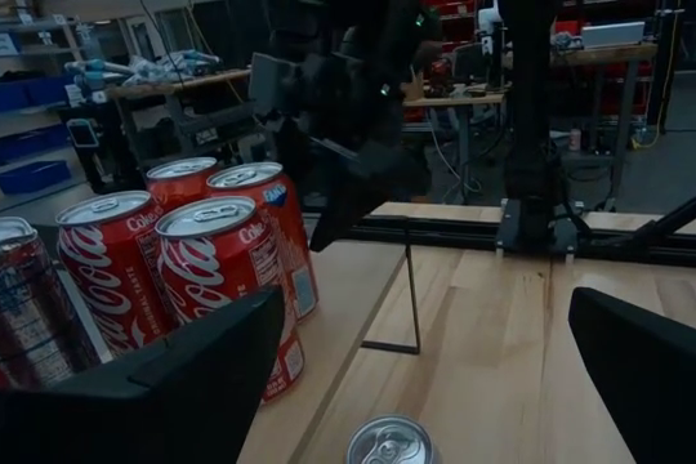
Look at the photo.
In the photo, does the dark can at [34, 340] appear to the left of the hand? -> Yes
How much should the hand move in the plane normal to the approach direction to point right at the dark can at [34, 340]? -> The in-plane displacement from the gripper axis to the dark can at [34, 340] amounts to 202 millimeters left and 72 millimeters down.
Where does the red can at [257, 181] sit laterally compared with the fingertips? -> The left-right offset of the red can at [257, 181] with respect to the end effector is 107 millimeters left.
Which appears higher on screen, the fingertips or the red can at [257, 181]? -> In the 2D image, the red can at [257, 181] appears higher than the fingertips.
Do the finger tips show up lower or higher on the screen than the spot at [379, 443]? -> The finger tips are higher in the image.
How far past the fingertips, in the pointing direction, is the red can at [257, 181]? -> Along where the gripper points, the separation between its tips and the red can at [257, 181] is 191 millimeters.
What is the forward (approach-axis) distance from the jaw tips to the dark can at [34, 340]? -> The remaining forward travel before the fingers are even with the dark can at [34, 340] is 90 millimeters.
